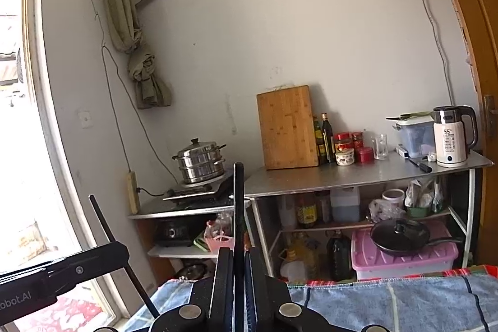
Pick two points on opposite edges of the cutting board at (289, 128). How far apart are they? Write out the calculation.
True span ≈ 30.2 cm
Edge pixels: (260, 132), (313, 125)
Apparent span = √((313 − 260)² + (132 − 125)²) = 53 px
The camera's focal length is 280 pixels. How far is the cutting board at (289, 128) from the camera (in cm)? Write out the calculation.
Distance = focal length × true span / apparent span = 280 × 30.2 / 53 = 159.5 cm
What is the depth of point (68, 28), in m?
1.150
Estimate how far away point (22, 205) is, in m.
2.875
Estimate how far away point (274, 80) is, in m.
1.494
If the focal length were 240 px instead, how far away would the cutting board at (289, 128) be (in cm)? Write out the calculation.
Distance = focal length × true span / apparent span = 240 × 30.2 / 53 = 136.8 cm
